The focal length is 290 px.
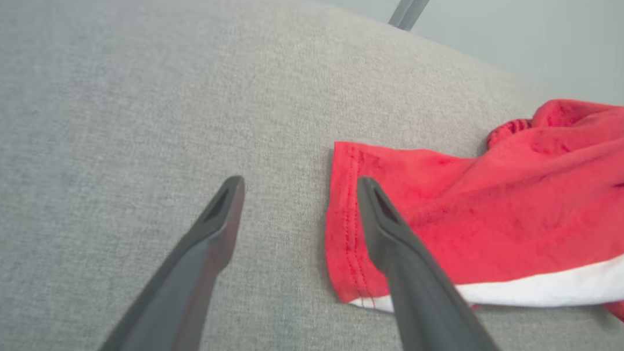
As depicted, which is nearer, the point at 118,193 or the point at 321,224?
the point at 118,193

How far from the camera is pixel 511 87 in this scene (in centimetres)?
37.0

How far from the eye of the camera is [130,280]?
0.123 m

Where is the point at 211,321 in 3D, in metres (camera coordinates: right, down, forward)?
(-0.045, 0.067, 0.127)

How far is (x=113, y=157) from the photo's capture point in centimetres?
14.5

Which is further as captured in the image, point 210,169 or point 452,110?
point 452,110

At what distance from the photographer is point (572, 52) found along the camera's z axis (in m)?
0.839

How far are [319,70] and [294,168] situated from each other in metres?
0.110

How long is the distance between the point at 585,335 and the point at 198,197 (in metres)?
0.269

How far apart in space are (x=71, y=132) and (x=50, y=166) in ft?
0.075

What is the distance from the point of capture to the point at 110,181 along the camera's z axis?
0.456 feet

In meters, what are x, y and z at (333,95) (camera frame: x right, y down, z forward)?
(0.018, -0.065, 0.232)

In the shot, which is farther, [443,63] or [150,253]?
[443,63]

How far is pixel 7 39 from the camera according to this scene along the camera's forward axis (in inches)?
6.40

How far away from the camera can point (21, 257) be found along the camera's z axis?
0.111 meters

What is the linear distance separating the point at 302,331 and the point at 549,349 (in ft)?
0.533

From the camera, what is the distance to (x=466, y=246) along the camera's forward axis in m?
0.174

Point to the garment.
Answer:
(501, 203)
